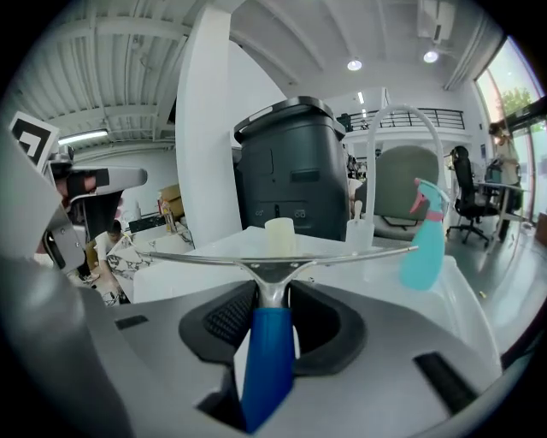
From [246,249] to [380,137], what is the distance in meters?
6.061

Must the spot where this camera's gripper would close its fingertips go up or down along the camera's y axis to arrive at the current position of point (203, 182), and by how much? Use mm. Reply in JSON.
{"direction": "up", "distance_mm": 203}

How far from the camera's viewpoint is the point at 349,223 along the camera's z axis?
24.0 centimetres

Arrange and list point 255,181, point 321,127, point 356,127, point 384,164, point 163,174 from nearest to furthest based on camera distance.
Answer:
1. point 384,164
2. point 321,127
3. point 255,181
4. point 163,174
5. point 356,127

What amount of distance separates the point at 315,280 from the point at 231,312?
0.257 metres

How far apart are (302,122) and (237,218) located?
551mm

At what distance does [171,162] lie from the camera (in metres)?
2.935

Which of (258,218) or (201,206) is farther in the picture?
(258,218)

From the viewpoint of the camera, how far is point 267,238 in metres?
0.361

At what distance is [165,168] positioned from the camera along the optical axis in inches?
111.90

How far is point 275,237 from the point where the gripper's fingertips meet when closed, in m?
0.233

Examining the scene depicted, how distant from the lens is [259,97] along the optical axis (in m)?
1.733

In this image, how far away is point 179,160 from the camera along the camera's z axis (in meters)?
0.521

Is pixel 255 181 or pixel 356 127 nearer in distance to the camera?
pixel 255 181

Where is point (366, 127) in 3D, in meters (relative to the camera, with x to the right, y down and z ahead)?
(3.676, -3.490, 3.805)

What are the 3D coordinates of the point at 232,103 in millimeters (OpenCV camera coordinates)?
(-533, -1504, 1354)

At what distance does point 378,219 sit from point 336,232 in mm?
342

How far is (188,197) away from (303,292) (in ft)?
1.985

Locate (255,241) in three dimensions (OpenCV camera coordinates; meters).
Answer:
(-0.065, 0.093, 0.467)

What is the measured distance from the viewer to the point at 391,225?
53.0 centimetres

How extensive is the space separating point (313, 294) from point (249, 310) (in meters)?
0.050

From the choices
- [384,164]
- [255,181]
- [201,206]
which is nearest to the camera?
[384,164]

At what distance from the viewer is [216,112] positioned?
51.2 centimetres

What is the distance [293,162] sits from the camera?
50.5 centimetres

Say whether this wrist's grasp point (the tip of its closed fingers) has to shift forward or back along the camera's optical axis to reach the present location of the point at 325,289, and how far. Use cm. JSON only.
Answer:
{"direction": "back", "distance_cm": 2.8}

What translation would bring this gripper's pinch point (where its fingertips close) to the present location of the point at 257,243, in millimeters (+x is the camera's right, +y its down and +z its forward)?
(-48, 44, 348)

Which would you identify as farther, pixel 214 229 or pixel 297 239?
pixel 214 229
